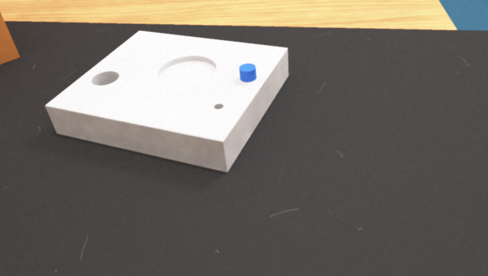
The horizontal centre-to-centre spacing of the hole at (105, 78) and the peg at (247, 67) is 0.115 meters.
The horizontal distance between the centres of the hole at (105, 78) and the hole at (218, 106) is 0.106 meters.
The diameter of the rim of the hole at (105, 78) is 0.022 meters.
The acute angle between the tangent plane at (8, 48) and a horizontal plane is 90 deg.
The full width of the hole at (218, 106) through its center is 0.007 meters.
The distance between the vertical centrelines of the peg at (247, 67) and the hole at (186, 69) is 0.053 meters.
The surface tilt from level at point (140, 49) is 0 deg.
